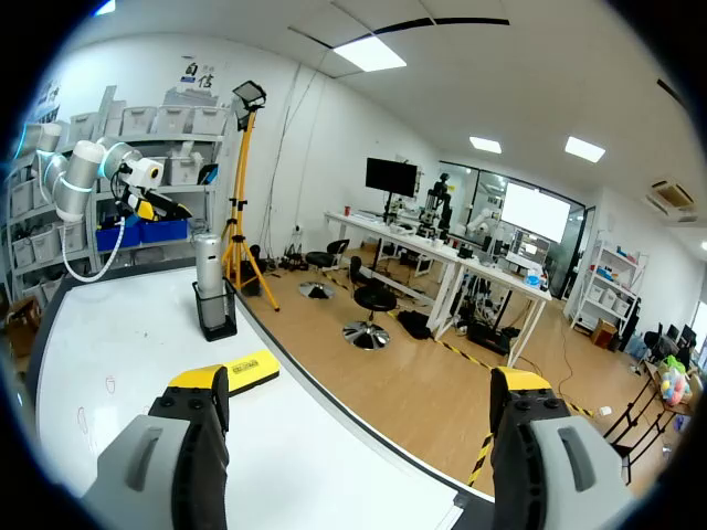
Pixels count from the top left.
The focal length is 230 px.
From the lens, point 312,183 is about 289 cm away.
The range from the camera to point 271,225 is 266 cm.
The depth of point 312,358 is 146 cm.
